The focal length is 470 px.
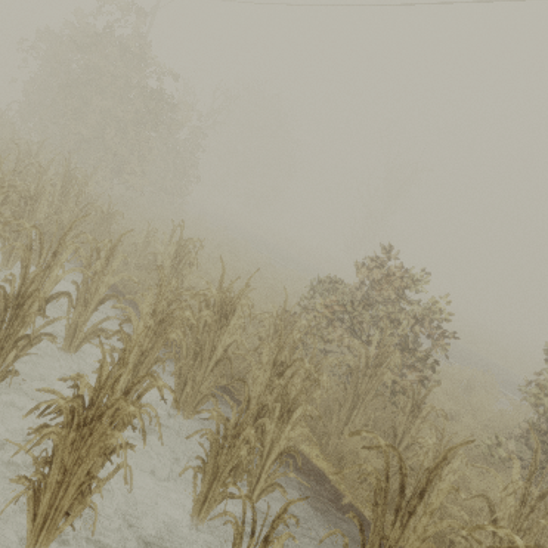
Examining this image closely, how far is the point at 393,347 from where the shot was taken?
9.02m

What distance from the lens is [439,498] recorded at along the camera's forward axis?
3.91m

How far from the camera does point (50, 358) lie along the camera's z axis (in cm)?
616

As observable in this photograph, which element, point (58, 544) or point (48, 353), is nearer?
point (58, 544)

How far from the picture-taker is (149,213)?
759 inches

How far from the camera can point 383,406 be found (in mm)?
7891

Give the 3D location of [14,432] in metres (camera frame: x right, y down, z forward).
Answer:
(-2.53, 1.48, 4.66)

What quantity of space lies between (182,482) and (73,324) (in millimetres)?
2441

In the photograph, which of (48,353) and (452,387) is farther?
(452,387)

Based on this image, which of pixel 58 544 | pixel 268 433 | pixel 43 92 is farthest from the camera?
pixel 43 92

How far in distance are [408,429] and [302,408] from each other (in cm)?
242

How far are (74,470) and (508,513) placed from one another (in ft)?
13.5

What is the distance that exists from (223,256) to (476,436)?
27.7 ft

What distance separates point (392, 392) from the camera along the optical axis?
26.9ft

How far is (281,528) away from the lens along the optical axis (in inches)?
206

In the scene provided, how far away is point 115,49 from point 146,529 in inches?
700

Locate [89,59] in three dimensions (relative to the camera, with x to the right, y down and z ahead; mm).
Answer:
(-7064, -8180, 16365)

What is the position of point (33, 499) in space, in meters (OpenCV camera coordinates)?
(-1.73, 1.57, 3.53)

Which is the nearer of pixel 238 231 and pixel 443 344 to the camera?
pixel 443 344

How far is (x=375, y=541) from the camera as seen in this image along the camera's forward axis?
4044 mm

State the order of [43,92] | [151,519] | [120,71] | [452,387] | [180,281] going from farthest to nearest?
[43,92]
[120,71]
[452,387]
[180,281]
[151,519]

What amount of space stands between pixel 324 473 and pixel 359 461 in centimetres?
55
